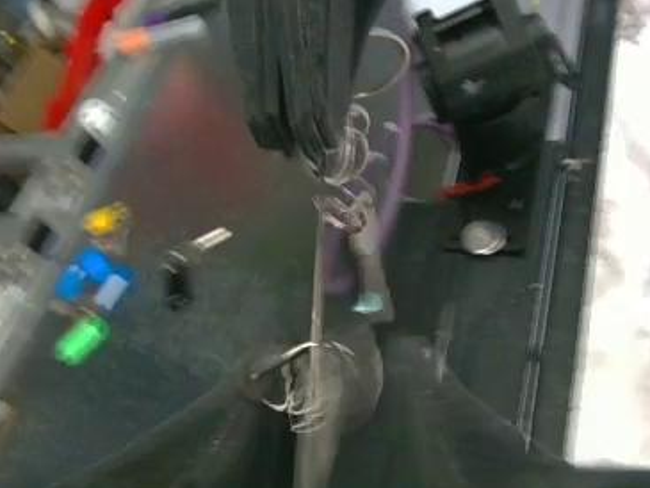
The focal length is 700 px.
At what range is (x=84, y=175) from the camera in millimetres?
785

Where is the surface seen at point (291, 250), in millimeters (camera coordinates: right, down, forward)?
(-28, 6, 598)

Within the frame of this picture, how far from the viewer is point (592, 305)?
0.46 metres

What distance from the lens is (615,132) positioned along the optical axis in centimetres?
53.0

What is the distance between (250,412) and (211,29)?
0.80 meters

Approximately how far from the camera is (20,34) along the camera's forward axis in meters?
2.25

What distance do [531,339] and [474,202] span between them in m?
0.13

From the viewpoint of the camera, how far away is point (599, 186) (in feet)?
1.67

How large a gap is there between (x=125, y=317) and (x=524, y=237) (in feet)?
1.17

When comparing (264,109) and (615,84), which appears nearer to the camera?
(264,109)

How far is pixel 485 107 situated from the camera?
463mm

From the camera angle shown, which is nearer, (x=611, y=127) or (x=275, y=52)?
(x=275, y=52)

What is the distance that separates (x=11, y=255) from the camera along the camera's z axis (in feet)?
2.38

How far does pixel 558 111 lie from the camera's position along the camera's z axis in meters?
0.57

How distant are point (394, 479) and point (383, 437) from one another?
0.03m

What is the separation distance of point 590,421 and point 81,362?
434 millimetres

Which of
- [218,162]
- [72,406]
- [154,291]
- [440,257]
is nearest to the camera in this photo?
[440,257]

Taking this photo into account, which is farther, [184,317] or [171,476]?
[184,317]

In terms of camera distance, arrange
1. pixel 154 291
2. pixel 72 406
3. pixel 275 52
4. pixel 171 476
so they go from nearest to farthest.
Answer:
pixel 171 476, pixel 275 52, pixel 72 406, pixel 154 291

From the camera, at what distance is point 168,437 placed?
0.306 feet

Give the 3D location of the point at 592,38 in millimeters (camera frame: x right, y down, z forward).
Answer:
(235, -181, 601)

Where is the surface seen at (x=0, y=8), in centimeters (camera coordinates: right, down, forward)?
(-99.4, -72.5, 222.0)

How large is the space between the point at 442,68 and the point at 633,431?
0.830 feet
